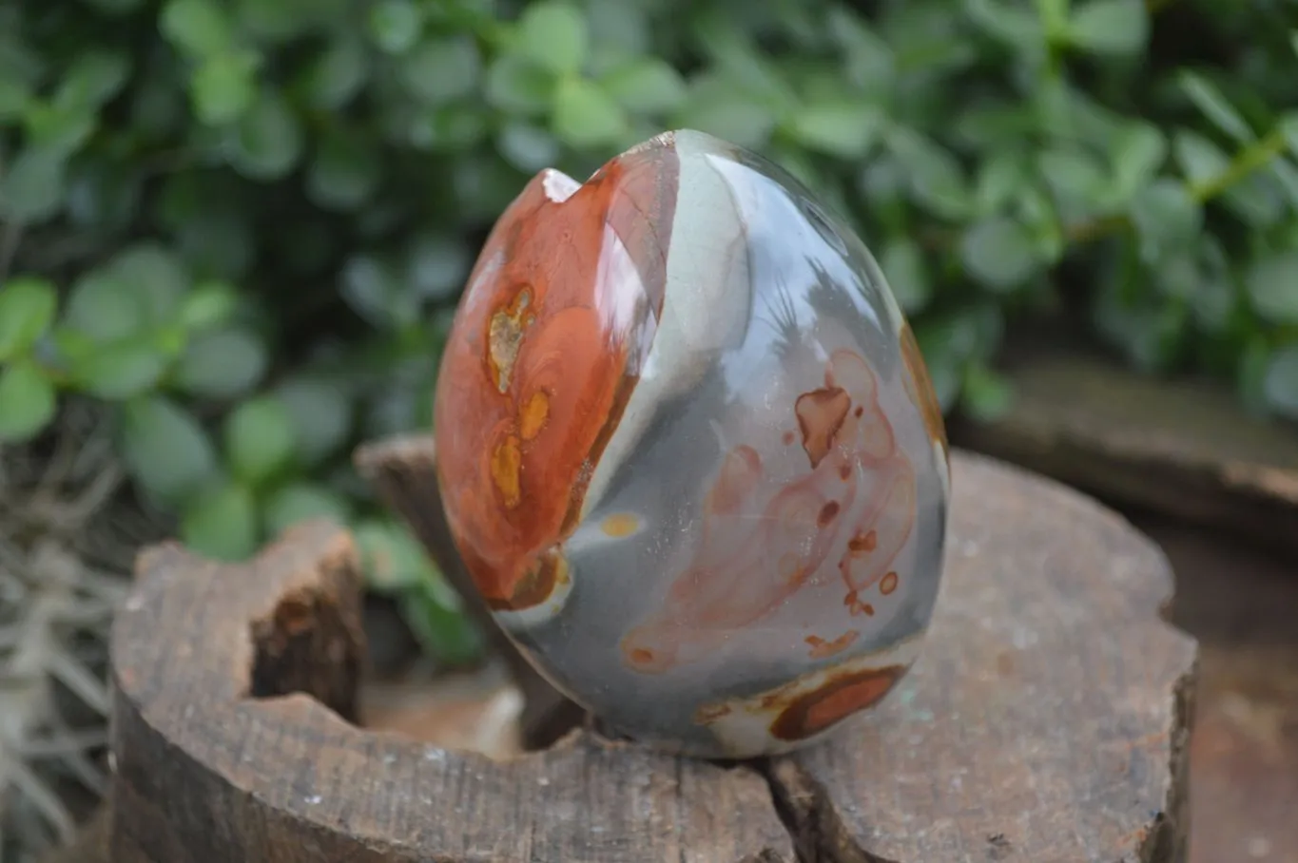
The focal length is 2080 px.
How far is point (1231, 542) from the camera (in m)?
0.558
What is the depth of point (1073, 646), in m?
0.395
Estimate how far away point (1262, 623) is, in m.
0.560
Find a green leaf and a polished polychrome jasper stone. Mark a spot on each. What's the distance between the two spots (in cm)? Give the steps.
Green leaf: at (165, 448), depth ~ 47.7 cm
Polished polychrome jasper stone: at (694, 448), depth ~ 32.8 cm
Difference in the image plane ~ 11.8 cm
Depth difference = 47.7 - 32.8 = 14.9 cm
Distance = sqrt(difference in the image plane**2 + depth difference**2) = sqrt(11.8**2 + 14.9**2) = 19.0 cm
